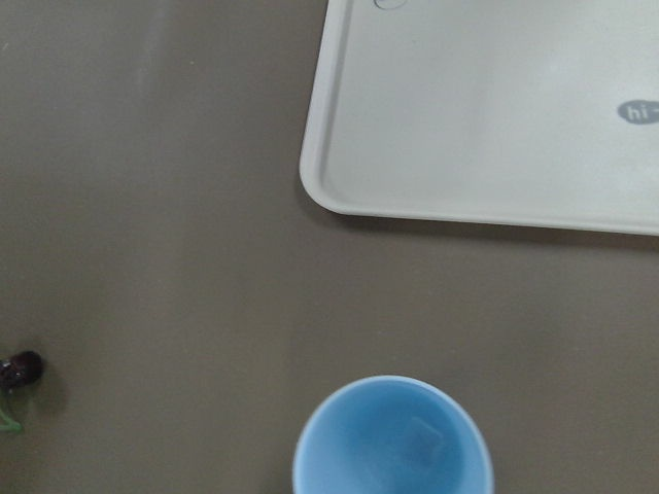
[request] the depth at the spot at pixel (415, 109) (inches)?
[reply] about 12.3 in
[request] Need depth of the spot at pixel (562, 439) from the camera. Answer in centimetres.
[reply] about 24.7 cm
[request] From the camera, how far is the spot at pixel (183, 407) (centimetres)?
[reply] about 29.5 cm
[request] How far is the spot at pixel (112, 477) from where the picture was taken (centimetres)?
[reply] about 29.2 cm
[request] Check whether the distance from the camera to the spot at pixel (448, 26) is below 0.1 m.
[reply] no
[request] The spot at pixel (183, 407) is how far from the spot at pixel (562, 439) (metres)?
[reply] about 0.217 m
